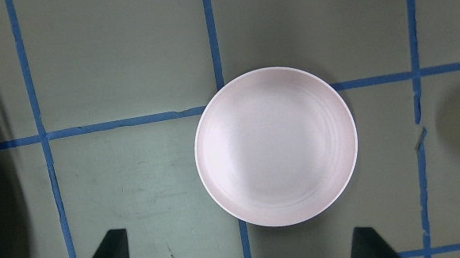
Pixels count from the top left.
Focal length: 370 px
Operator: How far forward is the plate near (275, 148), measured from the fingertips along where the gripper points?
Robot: about 0.315 m
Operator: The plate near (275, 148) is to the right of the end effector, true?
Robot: yes
